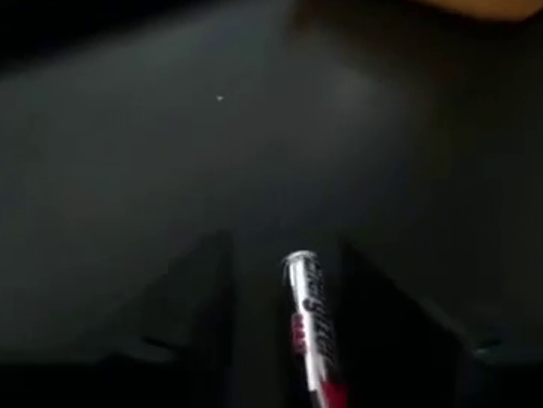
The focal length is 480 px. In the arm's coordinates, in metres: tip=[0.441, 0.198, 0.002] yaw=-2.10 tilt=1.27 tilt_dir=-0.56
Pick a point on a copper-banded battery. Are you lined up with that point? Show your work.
Copper-banded battery: at (307, 271)
Going straight down, the gripper lands at: (287, 249)
Gap right in the image ≈ 0.004 m
Gap up in the image ≈ -0.011 m
Image right, in the arm's axes = (cos(yaw), sin(yaw)) = (cos(-2.10), sin(-2.10)) = (-0.505, -0.863)
Image up, in the arm's axes = (-sin(yaw), cos(yaw)) = (0.863, -0.505)
Move = gap right × image right + gap up × image up = 0.004 × (-0.505, -0.863) + (-0.011) × (0.863, -0.505) = (-0.012, 0.002) m
New position = tip + move = (0.441, 0.198) + (-0.012, 0.002) = (0.429, 0.200) m
Length of the move = √((-0.012)² + 0.002²) = 0.012 m
Lined up (within 0.02 m)? 0.012 < 0.02, so yes
